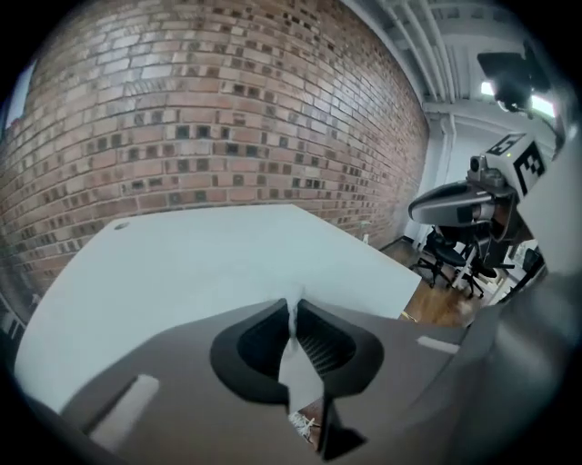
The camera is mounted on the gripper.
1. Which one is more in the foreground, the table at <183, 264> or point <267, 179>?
the table at <183, 264>
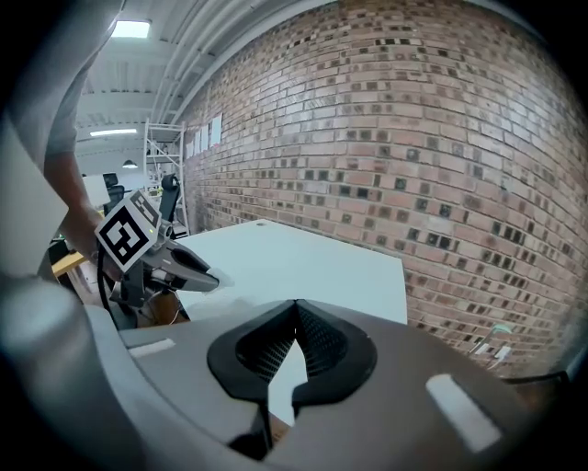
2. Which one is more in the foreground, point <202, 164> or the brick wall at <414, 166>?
the brick wall at <414, 166>
